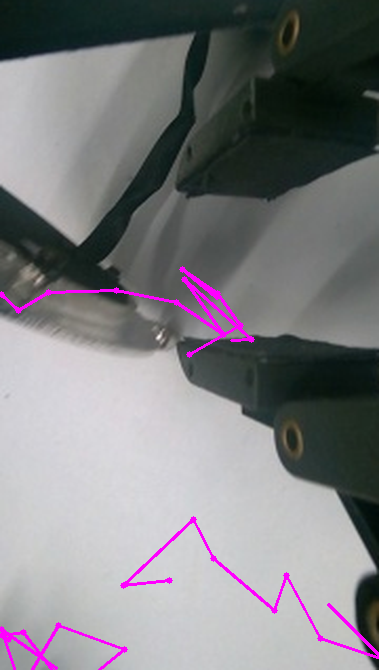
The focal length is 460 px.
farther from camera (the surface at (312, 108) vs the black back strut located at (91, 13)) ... black back strut located at (91, 13)
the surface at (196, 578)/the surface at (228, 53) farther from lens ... surface at (196, 578)
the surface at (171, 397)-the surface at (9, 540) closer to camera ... surface at (171, 397)
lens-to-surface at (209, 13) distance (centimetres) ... 10.7
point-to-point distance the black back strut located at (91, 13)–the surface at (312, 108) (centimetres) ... 5.6
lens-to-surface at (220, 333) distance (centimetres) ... 16.1
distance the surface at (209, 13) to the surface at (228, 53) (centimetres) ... 4.7
